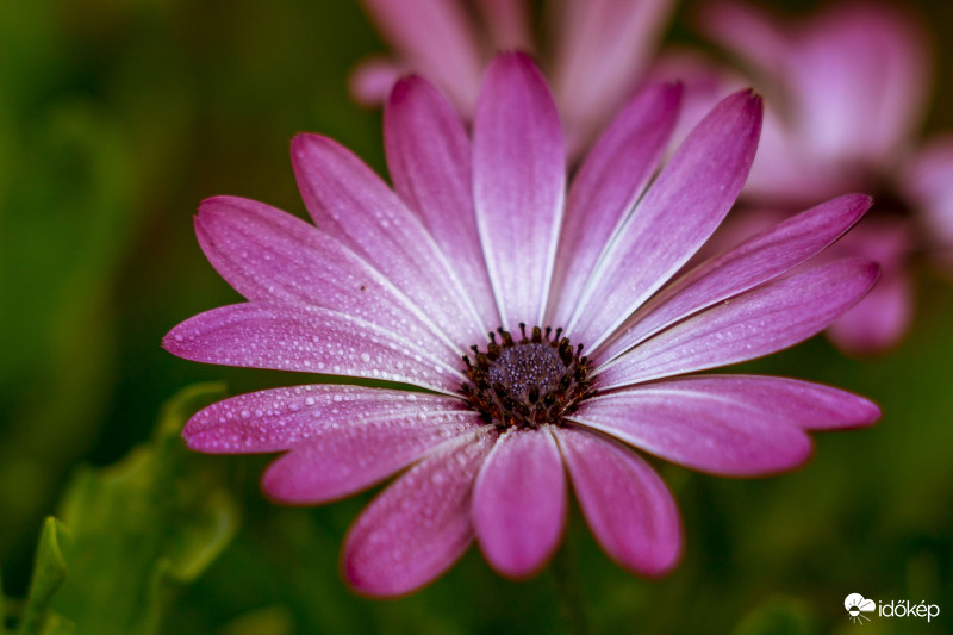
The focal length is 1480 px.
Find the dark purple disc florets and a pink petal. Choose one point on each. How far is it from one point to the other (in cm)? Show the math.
Dark purple disc florets: pixel (527, 378), depth ≈ 13.7 cm
Pink petal: pixel (307, 346), depth ≈ 12.3 cm
Offset across the image ≈ 1.9 cm
Depth offset = 13.7 - 12.3 = 1.4 cm
Total distance = √(offset across the image² + depth offset²) = √(1.9² + 1.4²) = 2.4 cm
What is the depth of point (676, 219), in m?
0.128
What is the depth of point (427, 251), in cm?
13.4
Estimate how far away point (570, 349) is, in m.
0.140
